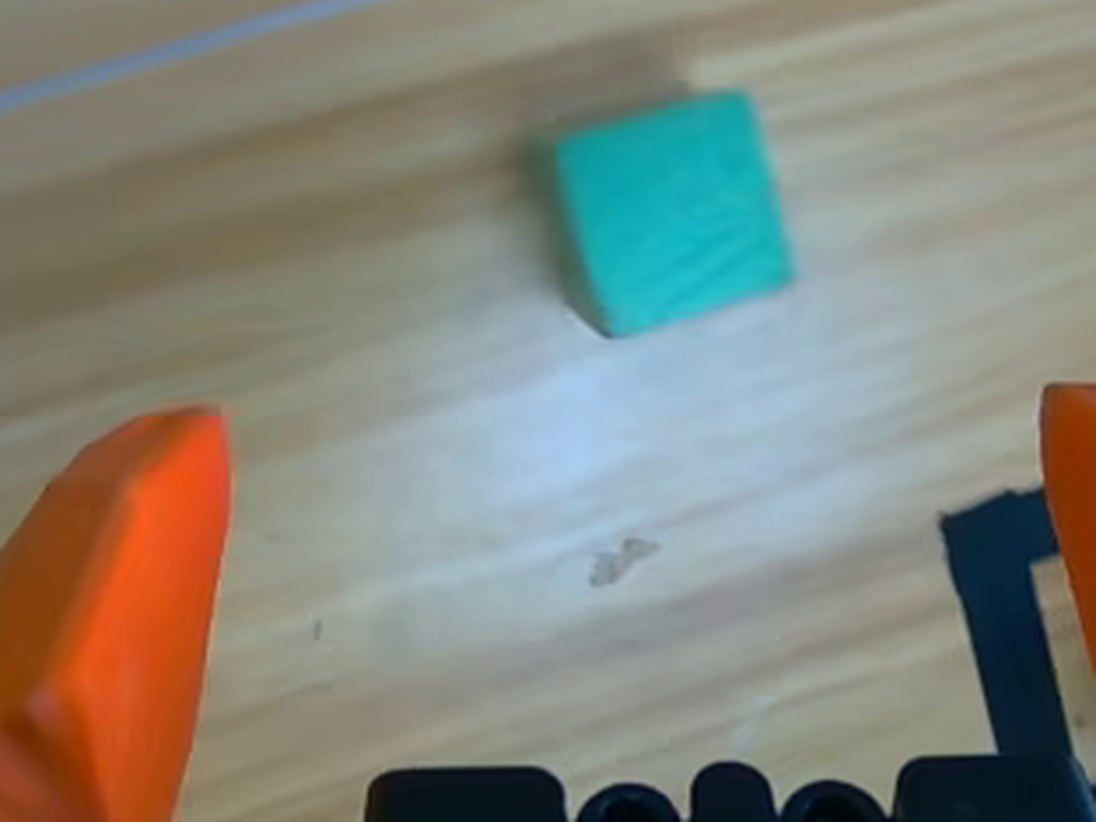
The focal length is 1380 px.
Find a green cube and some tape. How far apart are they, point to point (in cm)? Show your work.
Green cube: at (674, 211), depth ≈ 27.0 cm
Tape: at (1003, 568), depth ≈ 33.9 cm
Difference in the image plane ≈ 11.8 cm
Depth difference = 33.9 - 27.0 = 6.9 cm
Distance = √(difference in the image plane² + depth difference²) = √(11.8² + 6.9²) = 13.7 cm
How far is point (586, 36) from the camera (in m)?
0.302
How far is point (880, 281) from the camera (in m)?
0.322
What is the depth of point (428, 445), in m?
0.313
